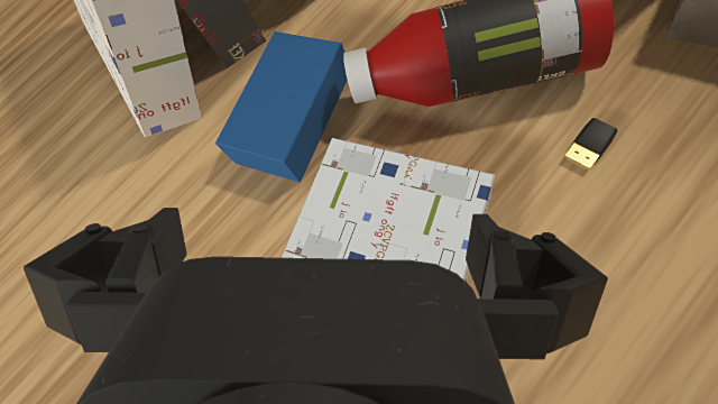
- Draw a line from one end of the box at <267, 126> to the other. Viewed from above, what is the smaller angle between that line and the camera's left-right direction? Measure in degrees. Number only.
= 68
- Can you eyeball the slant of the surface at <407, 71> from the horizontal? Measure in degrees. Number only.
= 53
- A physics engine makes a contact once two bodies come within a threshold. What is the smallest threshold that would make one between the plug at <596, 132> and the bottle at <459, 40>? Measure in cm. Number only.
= 3
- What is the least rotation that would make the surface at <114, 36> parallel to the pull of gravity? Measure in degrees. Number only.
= 0
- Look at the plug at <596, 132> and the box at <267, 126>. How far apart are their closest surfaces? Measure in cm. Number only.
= 14
